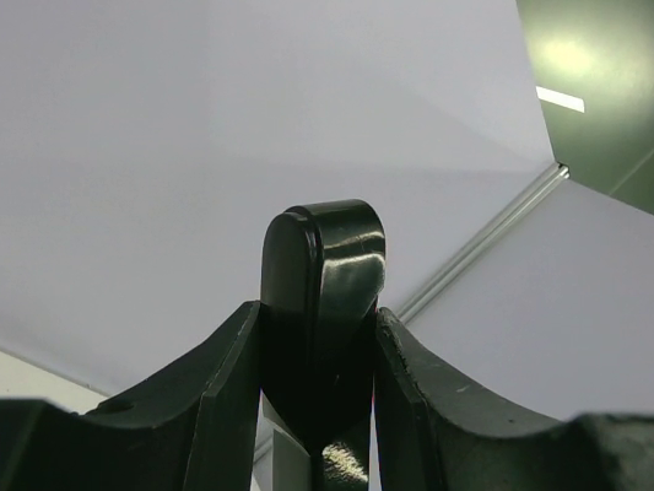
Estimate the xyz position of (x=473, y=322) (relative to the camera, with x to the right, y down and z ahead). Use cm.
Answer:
(29.7, 15.7, 98.3)

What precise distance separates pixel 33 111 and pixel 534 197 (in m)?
0.930

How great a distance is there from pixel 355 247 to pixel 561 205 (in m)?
1.045

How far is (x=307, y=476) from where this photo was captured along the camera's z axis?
126mm

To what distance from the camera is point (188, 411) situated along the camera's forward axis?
6.8 centimetres

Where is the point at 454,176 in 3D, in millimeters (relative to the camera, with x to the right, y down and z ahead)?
(243, -132, 927)

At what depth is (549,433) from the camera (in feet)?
0.129

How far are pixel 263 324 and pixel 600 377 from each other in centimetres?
85.4

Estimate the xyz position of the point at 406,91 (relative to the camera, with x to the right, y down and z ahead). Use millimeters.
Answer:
(127, -246, 776)

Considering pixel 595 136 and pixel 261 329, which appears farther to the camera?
pixel 595 136

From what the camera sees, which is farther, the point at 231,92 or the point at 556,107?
the point at 556,107

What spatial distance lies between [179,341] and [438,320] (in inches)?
21.00

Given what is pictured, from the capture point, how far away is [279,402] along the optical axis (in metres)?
0.128

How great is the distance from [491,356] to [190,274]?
0.583 m

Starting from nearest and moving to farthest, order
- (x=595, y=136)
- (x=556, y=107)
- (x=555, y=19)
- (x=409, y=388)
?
(x=409, y=388)
(x=555, y=19)
(x=556, y=107)
(x=595, y=136)

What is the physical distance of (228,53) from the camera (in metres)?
0.614

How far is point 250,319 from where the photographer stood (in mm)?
126

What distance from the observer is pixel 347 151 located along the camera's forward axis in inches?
30.69

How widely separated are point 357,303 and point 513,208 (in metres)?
1.007

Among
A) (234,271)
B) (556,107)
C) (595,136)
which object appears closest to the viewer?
(234,271)

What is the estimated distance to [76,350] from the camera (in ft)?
2.352

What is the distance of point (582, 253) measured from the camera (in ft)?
3.114

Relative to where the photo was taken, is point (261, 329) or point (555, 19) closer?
point (261, 329)
